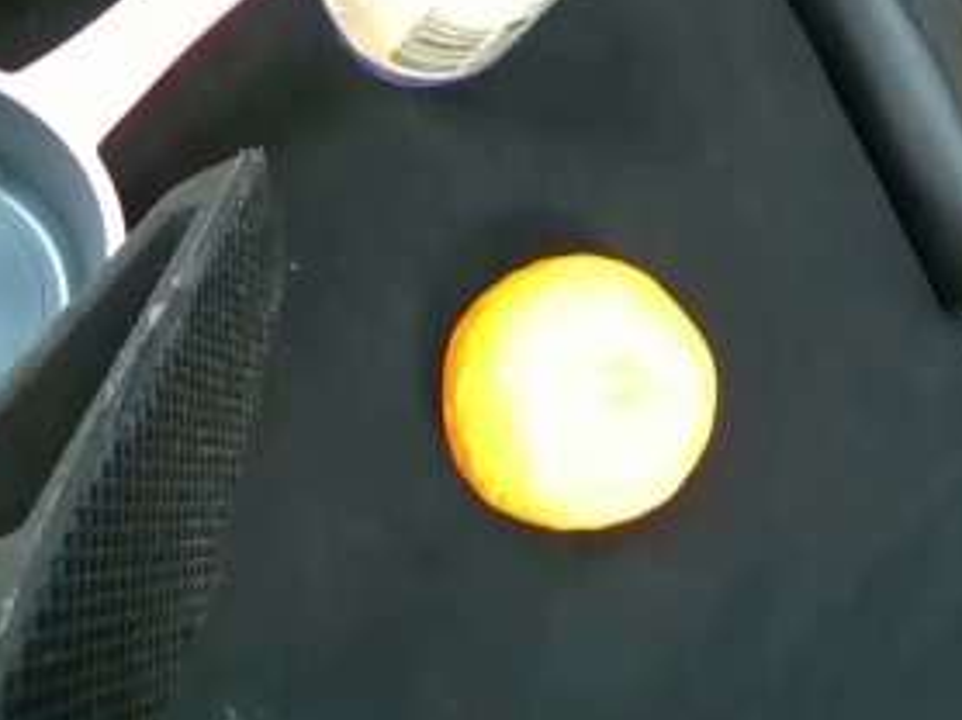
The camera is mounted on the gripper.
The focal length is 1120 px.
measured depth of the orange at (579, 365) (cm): 28.7
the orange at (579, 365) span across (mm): 72
